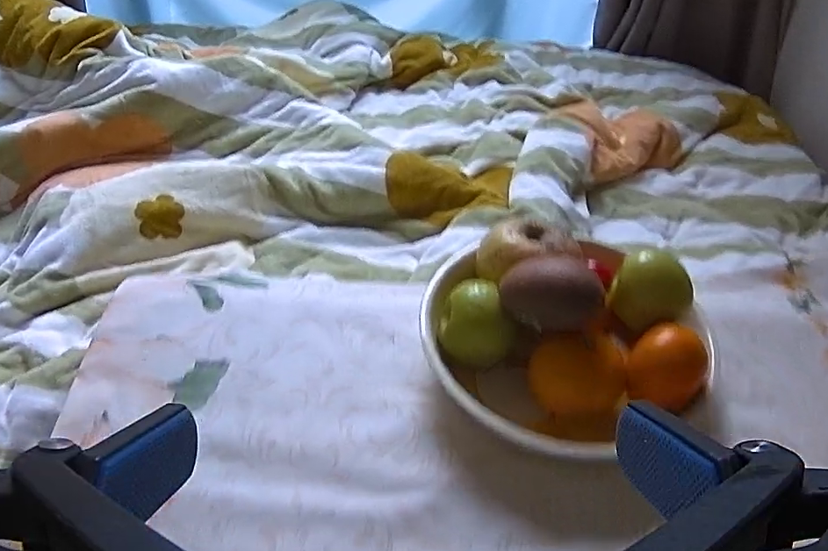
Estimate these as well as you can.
**Question:** Where the brown kiwi located at (553, 295) currently is, that's where the white bowl located at (504, 385) should go; what's the move in the camera's left/right, up/down and forward/back directions? Use inches.
**Answer:** right: 0.8 inches; up: 2.3 inches; back: 1.7 inches

**Question:** Does the brown kiwi span more than 1 inch in width?
**Answer:** yes

